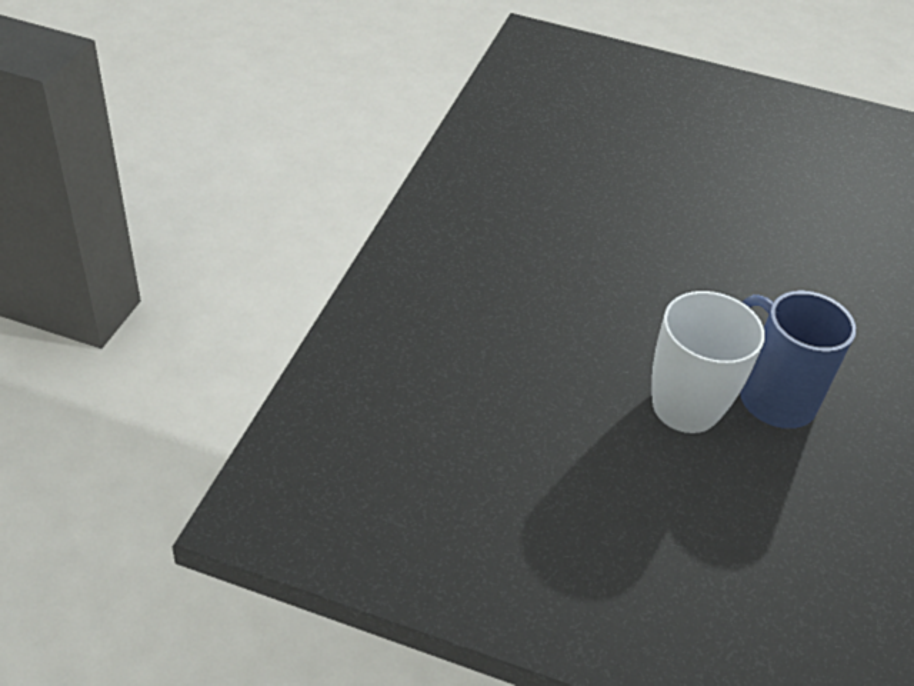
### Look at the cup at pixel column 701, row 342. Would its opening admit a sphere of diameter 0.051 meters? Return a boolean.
True

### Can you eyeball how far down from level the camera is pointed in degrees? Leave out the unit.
46

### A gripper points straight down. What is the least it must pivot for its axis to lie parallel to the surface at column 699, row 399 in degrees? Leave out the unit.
5

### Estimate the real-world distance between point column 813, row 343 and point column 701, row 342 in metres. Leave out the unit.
0.110

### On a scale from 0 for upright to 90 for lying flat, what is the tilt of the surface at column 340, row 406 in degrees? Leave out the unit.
90

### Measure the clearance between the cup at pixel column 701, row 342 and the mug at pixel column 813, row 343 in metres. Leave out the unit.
0.015

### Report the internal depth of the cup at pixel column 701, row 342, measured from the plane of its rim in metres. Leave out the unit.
0.107

